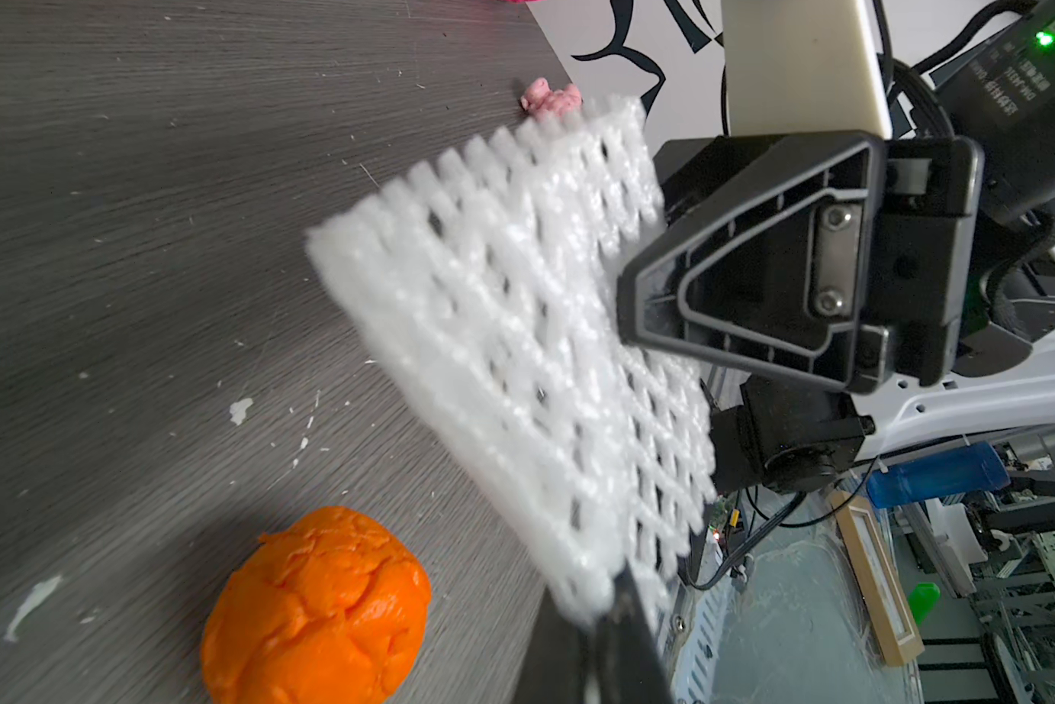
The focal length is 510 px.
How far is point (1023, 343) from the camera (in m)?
0.25
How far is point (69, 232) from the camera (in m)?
0.19
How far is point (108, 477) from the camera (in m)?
0.17
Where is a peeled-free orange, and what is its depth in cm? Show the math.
Pixel: (317, 631)
Edge pixels: (237, 569), (390, 696)
Size in the image = √((390 − 237)² + (696 − 569)²) = 199 px
True size ≈ 6.2 cm
Depth = focal length × true size ÷ size in the image = 510 × 6.2 ÷ 199 = 15.9 cm
